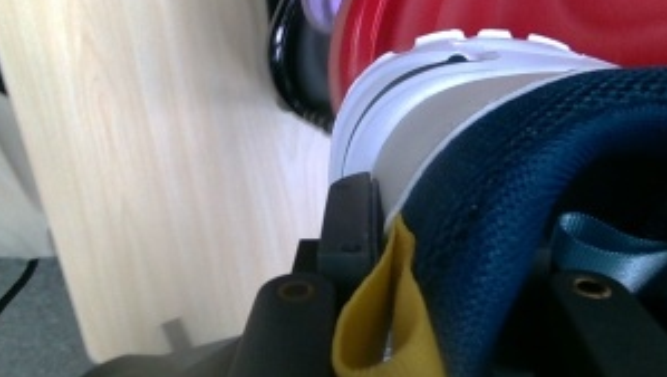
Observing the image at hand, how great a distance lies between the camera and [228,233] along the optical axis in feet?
1.728

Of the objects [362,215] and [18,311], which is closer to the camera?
[362,215]

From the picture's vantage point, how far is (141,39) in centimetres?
46.0

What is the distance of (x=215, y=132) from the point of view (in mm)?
497

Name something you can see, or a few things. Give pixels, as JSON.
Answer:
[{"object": "navy collar", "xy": [656, 141]}]

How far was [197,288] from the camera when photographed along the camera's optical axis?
0.535m

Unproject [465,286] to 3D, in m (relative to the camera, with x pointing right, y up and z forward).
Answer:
(0.020, -0.015, 0.071)

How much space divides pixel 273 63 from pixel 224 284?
263 mm

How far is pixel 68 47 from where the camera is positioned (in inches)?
17.67

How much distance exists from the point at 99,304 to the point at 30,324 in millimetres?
811

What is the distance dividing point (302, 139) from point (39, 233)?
11.89 inches

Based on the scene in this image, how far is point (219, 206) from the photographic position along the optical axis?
51.7cm

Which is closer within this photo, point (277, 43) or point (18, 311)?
point (277, 43)

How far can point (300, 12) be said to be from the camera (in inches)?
14.87

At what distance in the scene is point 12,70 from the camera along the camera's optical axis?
1.457 feet

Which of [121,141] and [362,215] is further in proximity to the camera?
[121,141]

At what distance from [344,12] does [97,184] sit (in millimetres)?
377

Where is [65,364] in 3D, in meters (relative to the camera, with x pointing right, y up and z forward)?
(-0.634, -0.420, 1.201)
